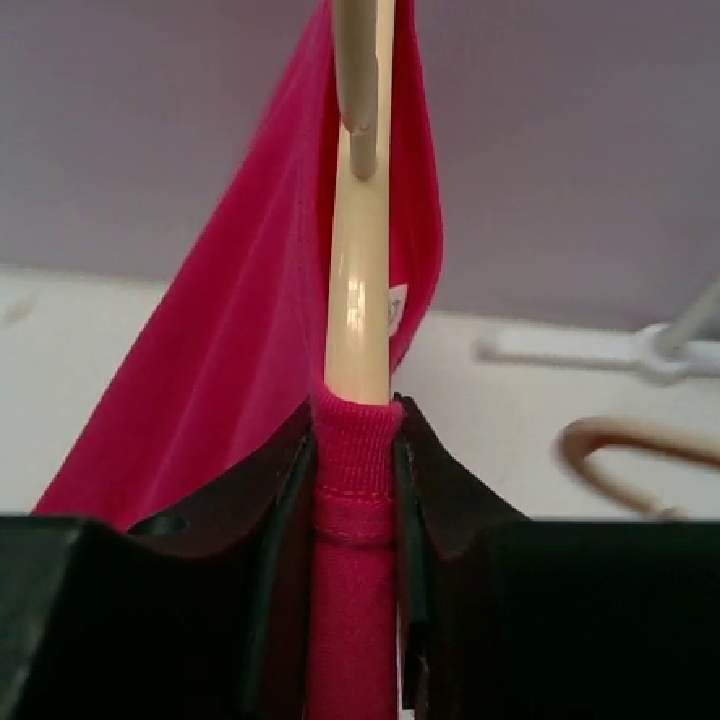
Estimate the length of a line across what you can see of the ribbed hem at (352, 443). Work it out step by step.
Real size ≈ 1.6 cm
Edge pixels: (346, 496), (357, 404)
Size in pixels = √((357 - 346)² + (496 - 404)²) = 93 px
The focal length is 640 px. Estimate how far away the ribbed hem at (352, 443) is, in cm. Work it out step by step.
Depth = focal length · real size / size in pixels = 640 · 1.6 / 93 = 11.0 cm
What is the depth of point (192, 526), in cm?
7.4
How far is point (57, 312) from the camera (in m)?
0.658
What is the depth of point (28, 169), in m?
0.559
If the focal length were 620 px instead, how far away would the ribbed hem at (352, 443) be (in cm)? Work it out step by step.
Depth = focal length · real size / size in pixels = 620 · 1.6 / 93 = 10.7 cm
